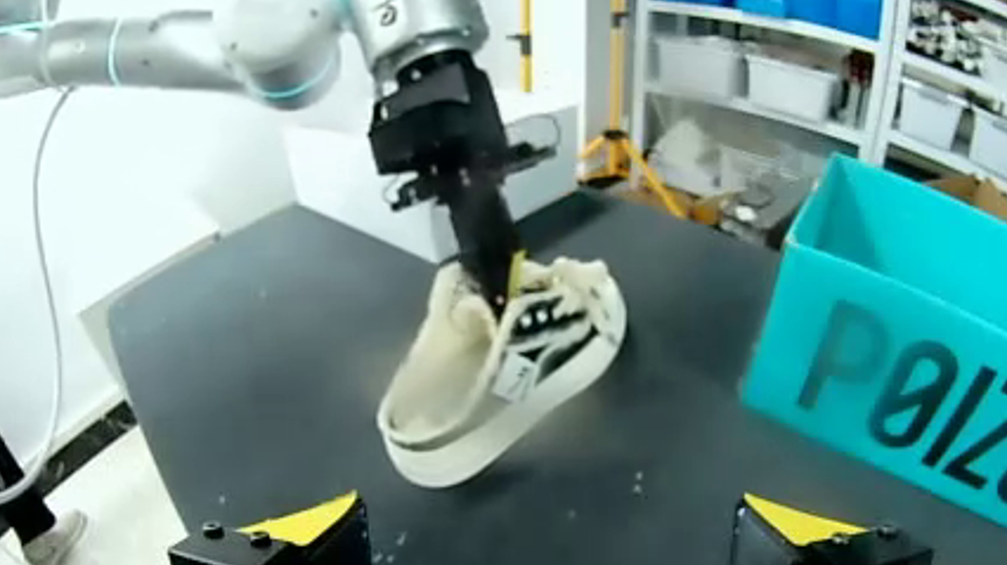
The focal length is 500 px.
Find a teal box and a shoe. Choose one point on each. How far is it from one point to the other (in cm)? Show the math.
Teal box: pixel (944, 348), depth ≈ 26.0 cm
Shoe: pixel (476, 379), depth ≈ 35.0 cm
Difference across the image ≈ 31.6 cm
Depth difference = 35.0 − 26.0 = 9.0 cm
Straight-line distance = √(difference across the image² + depth difference²) = √(31.6² + 9.0²) = 32.9 cm
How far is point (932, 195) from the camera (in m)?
0.428
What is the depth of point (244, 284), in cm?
55.9
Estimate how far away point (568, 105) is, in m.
0.668
